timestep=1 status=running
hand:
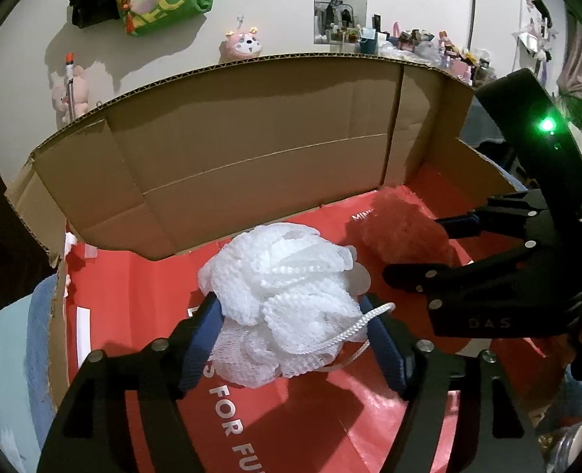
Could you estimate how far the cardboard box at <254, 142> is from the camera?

15.2 cm

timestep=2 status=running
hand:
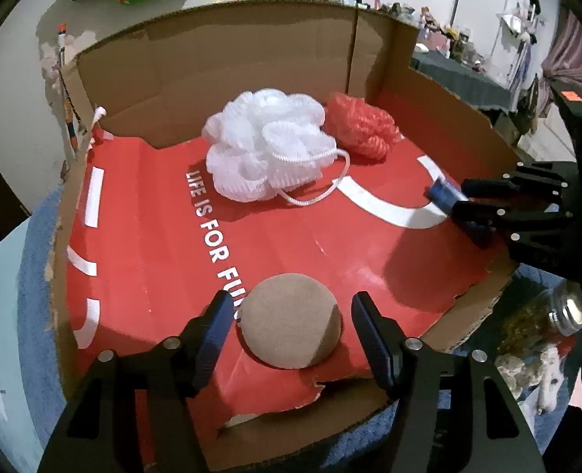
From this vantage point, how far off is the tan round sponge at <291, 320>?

12.3 cm

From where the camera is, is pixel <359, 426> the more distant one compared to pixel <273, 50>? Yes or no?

No

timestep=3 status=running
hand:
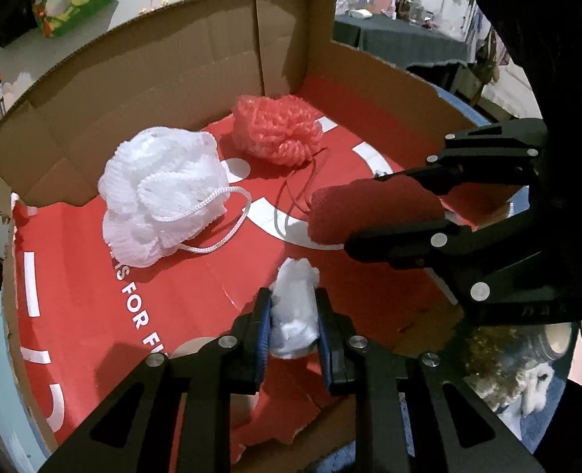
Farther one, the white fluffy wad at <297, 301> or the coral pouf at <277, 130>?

The coral pouf

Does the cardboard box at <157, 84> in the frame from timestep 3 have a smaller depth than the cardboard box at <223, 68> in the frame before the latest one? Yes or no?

Yes

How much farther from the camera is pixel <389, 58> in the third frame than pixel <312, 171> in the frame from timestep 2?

47.1 cm

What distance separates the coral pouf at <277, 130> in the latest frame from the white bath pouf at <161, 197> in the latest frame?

9.6 cm

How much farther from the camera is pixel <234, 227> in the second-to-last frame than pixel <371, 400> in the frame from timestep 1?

4.9 cm

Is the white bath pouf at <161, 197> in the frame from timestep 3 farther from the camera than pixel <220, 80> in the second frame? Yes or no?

No

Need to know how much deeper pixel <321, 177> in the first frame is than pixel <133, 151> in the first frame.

8.0 cm

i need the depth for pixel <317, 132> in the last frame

18.0 cm

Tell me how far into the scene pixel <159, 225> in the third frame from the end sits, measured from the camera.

16.6 cm

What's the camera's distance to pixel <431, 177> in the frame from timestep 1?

23.3 cm

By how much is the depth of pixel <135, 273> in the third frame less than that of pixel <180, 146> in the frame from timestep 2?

7.1 cm

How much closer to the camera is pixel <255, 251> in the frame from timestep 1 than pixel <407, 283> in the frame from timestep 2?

3.3 cm

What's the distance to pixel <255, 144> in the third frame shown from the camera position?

17.2 cm

